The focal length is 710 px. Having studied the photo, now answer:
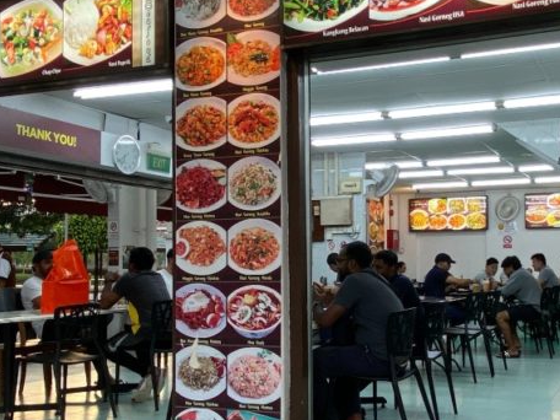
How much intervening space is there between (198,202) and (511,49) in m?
3.23

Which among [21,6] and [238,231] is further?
[21,6]

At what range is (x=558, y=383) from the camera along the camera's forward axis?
6043 millimetres

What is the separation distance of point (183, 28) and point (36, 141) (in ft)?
12.8

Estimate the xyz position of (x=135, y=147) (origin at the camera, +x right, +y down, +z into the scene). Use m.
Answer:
(-1.66, -0.72, 8.73)

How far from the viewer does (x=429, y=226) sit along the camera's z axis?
58.1ft

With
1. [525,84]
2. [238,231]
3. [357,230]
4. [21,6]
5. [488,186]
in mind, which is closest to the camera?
[238,231]

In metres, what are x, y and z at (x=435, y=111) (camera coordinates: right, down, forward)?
(1.92, -1.22, 8.57)

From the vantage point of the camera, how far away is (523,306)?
7737mm

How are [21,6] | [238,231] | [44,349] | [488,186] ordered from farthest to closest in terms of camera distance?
[488,186] → [44,349] → [21,6] → [238,231]

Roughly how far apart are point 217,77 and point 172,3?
56 centimetres

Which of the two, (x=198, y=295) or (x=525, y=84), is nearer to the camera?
(x=198, y=295)

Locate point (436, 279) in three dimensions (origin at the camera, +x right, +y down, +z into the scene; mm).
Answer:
(1856, 821, 8169)

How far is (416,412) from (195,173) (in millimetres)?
2460

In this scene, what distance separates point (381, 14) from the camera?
353cm

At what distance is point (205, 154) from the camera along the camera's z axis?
4.09m

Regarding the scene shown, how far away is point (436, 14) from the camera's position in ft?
11.1

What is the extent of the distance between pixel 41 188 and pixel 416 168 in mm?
6712

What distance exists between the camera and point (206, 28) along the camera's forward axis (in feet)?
13.4

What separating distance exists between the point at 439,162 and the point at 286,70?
9.46 metres

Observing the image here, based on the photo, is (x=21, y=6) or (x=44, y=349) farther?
(x=44, y=349)

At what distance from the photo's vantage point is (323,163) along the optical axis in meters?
11.8

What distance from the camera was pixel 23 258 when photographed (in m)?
32.8
